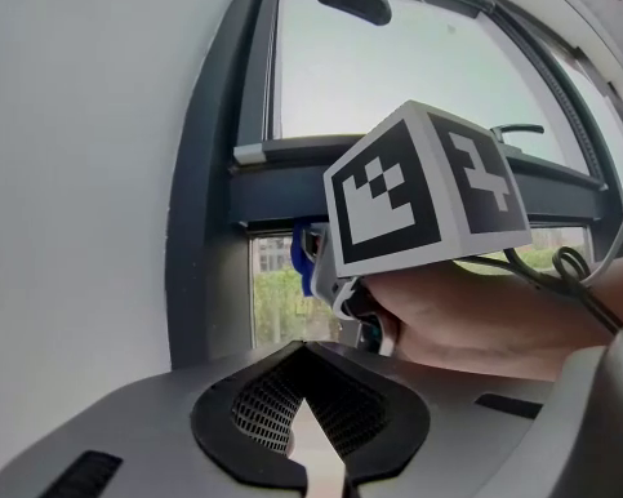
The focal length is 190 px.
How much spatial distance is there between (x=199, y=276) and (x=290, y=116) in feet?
0.94

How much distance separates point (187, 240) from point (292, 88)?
0.33 metres

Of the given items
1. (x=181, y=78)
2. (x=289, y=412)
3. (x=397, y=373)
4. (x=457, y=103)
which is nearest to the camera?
(x=397, y=373)

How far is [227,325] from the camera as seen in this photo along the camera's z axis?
19.2cm

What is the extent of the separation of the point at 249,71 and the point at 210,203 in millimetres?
227

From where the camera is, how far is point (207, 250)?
168mm

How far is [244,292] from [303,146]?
196 mm

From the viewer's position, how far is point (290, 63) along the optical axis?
1.006 ft

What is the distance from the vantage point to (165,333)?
0.14 meters

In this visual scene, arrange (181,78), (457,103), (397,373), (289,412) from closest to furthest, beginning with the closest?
(397,373), (289,412), (181,78), (457,103)

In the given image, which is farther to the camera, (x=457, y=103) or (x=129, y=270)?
(x=457, y=103)

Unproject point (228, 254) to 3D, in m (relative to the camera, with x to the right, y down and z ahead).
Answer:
(-0.094, 0.007, 0.210)

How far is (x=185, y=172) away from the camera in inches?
6.73

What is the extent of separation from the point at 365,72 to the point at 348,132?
17.0 centimetres

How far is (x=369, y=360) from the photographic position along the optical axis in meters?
0.08

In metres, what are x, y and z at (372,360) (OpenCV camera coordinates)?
(0.029, 0.052, 0.083)

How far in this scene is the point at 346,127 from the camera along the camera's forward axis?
28.5 cm

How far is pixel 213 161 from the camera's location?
0.594ft

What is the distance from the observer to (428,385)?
0.06 meters

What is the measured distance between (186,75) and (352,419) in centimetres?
33.7

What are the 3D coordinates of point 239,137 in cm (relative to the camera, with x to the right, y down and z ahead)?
(-8.8, -13.8, 21.0)

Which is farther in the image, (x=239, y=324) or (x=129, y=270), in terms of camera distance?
(x=239, y=324)

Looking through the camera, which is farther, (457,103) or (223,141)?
(457,103)
